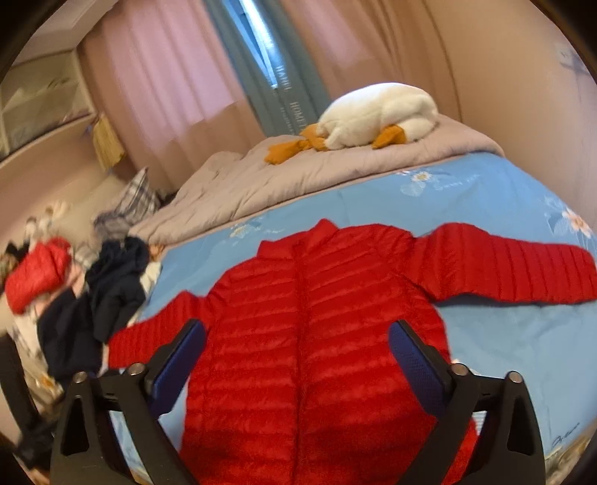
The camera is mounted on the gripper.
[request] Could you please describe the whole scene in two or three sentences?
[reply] A red quilted jacket is spread out on a bed with a light blue sheet, with two dark gripper fingers in the foreground. Behind it are a folded pinkish-grey duvet and a white plush toy with orange parts. A pile of clothes sits to the left, and curtains hang at the back.
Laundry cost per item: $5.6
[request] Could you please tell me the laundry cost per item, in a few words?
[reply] $5.6 per item
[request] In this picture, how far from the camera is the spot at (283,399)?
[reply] ~253mm
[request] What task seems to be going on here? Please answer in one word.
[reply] Folding
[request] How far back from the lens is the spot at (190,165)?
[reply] ~1403mm
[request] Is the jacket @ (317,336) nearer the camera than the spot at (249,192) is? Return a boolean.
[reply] True
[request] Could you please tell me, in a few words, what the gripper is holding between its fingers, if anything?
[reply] Nothing, the fingers are open
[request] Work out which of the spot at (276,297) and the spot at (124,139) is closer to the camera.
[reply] The spot at (276,297)
